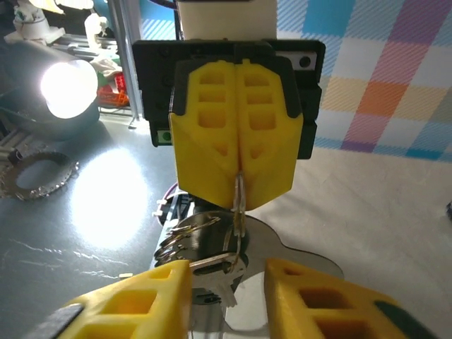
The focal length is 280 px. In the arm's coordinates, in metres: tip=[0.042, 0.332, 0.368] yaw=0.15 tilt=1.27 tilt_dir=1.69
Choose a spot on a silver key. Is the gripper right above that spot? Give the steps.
Silver key: pixel (217, 282)
Where the gripper would land: below the image
Error right in the image: about -0.003 m
Error up in the image: about 0.006 m
Image right, in the arm's axes = (cos(yaw), sin(yaw)) = (cos(0.15), sin(0.15)) = (0.989, 0.149)
Image up, in the arm's axes = (-sin(yaw), cos(yaw)) = (-0.149, 0.989)
Move = error right * image right + error up * image up = -0.003 * (0.989, 0.149) + 0.006 * (-0.149, 0.989) = (-0.004, 0.005) m
New position = tip + move = (0.042, 0.332) + (-0.004, 0.005) = (0.038, 0.337) m
Length of the move = sqrt((-0.004)^2 + 0.005^2) = 0.006 m
Lined up (within 0.02 m)? 0.006 < 0.02, so yes
